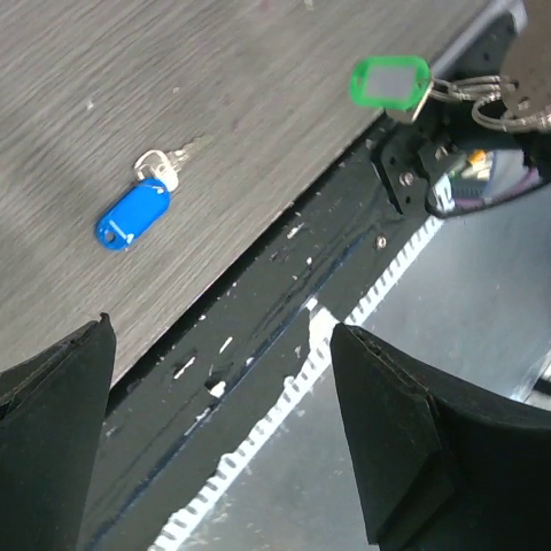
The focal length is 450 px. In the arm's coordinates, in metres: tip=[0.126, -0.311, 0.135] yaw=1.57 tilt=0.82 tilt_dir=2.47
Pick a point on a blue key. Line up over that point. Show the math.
Blue key: pixel (146, 203)
Going straight down, the gripper lands at: (100, 260)
Offset right in the picture ~ 0.025 m
Offset up in the picture ~ 0.031 m
Picture right, in the arm's axes = (cos(yaw), sin(yaw)) = (cos(1.57), sin(1.57)) = (0.001, 1.000)
Picture up, in the arm's axes = (-sin(yaw), cos(yaw)) = (-1.000, 0.001)
Move = offset right * picture right + offset up * picture up = 0.025 * (0.001, 1.000) + 0.031 * (-1.000, 0.001) = (-0.031, 0.025) m
Target = tip + move = (0.126, -0.311) + (-0.031, 0.025) = (0.095, -0.286) m
Length of the move = sqrt((-0.031)**2 + 0.025**2) = 0.040 m
Lined up to begin with (within 0.02 m)? 0.040 >= 0.02, so no
